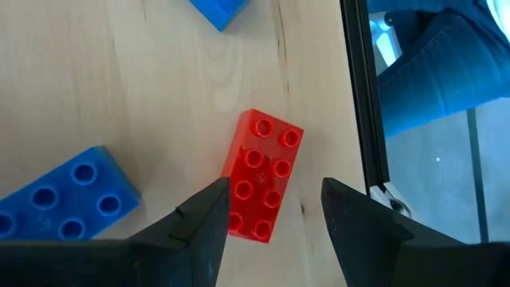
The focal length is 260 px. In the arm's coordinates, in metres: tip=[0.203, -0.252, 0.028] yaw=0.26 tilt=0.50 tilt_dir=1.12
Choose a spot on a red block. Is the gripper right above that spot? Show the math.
Red block: at (263, 175)
Where the gripper would land: (262, 184)
Error right in the picture ≈ 0.000 m
Error up in the picture ≈ 0.004 m
Picture right, in the arm's axes = (cos(yaw), sin(yaw)) = (cos(0.26), sin(0.26)) = (0.966, 0.257)
Picture up, in the arm's axes = (-sin(yaw), cos(yaw)) = (-0.257, 0.966)
Move = error right × picture right + error up × picture up = 0.000 × (0.966, 0.257) + 0.004 × (-0.257, 0.966) = (-0.001, 0.004) m
Goal = tip + move = (0.203, -0.252) + (-0.001, 0.004) = (0.202, -0.248) m
Length of the move = √((-0.001)² + 0.004²) = 0.004 m
Lined up (within 0.02 m)? 0.004 < 0.02, so yes
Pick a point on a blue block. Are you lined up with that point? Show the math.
Blue block: at (60, 198)
Where the gripper would land: (262, 184)
Error right in the picture ≈ -0.085 m
Error up in the picture ≈ -0.002 m
Picture right, in the arm's axes = (cos(yaw), sin(yaw)) = (cos(0.26), sin(0.26)) = (0.966, 0.257)
Picture up, in the arm's axes = (-sin(yaw), cos(yaw)) = (-0.257, 0.966)
Move = error right × picture right + error up × picture up = -0.085 × (0.966, 0.257) + (-0.002) × (-0.257, 0.966) = (-0.082, -0.024) m
Goal = tip + move = (0.203, -0.252) + (-0.082, -0.024) = (0.121, -0.276) m
Length of the move = √((-0.082)² + (-0.024)²) = 0.085 m
Lined up (within 0.02 m)? 0.085 ≥ 0.02, so no
